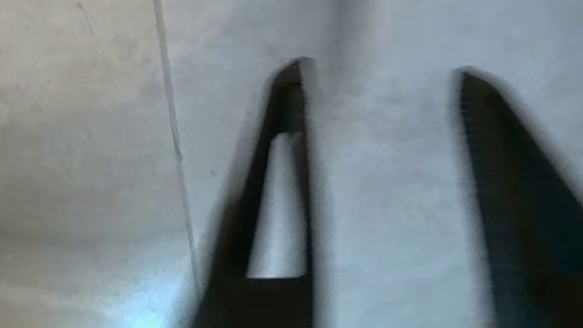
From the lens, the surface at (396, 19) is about 0.330 m away.
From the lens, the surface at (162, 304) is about 0.484 m away.
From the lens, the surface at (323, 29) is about 0.320 m away.
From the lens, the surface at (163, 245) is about 0.427 m away.
